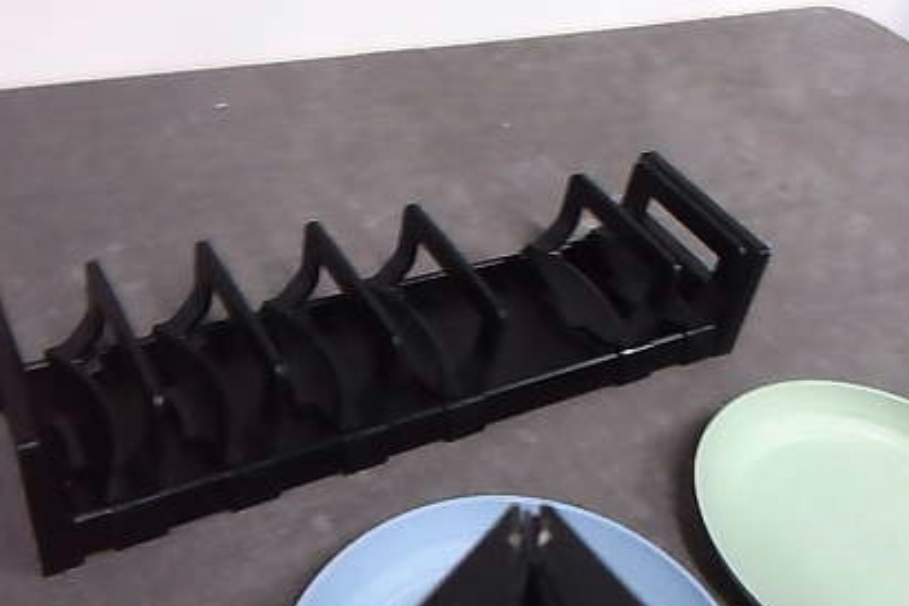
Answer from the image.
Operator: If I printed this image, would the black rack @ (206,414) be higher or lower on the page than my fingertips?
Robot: higher
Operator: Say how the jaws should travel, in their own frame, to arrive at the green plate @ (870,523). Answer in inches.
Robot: right 7.1; down 8.1; forward 13.7
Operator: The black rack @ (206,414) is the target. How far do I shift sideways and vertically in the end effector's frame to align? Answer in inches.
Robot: left 6.2; down 5.2
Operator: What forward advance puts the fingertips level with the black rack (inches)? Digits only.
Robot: 12.9
